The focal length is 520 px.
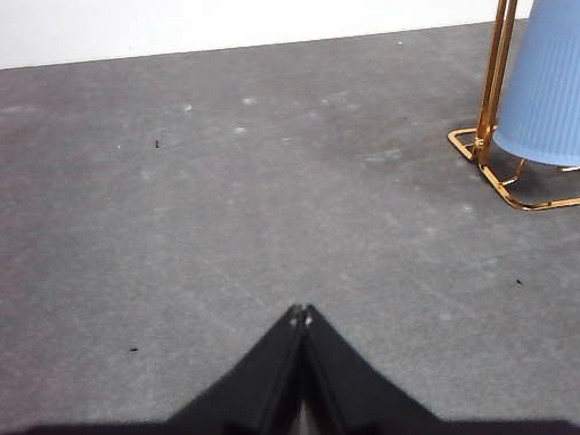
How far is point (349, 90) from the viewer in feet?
1.850

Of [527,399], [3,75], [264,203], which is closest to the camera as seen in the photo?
[527,399]

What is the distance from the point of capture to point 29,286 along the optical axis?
32.1cm

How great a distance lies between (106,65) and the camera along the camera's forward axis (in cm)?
67.3

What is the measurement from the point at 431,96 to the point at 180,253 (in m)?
0.330

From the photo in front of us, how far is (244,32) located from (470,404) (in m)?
0.603

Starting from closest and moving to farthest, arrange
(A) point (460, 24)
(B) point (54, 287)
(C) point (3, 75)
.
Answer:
1. (B) point (54, 287)
2. (C) point (3, 75)
3. (A) point (460, 24)

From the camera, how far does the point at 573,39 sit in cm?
29.5

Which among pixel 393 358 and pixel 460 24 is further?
pixel 460 24

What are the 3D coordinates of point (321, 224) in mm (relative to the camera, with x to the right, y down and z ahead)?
(22, 5, 359)

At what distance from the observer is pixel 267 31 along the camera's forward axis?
2.353 ft

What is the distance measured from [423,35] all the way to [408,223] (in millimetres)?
451

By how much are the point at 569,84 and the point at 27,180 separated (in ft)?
1.325

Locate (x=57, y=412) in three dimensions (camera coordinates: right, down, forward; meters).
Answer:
(-0.109, 0.092, 0.247)

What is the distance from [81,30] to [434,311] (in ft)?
1.972

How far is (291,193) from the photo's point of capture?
1.300 ft

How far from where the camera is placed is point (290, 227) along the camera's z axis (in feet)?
1.179

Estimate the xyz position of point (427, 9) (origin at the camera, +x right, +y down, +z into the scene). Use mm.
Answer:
(197, -297, 737)

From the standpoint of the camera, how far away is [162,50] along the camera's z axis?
0.707m

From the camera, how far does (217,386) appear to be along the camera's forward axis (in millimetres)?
90

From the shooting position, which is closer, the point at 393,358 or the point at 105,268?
the point at 393,358

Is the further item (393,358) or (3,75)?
(3,75)

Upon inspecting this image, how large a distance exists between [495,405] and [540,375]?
31 mm
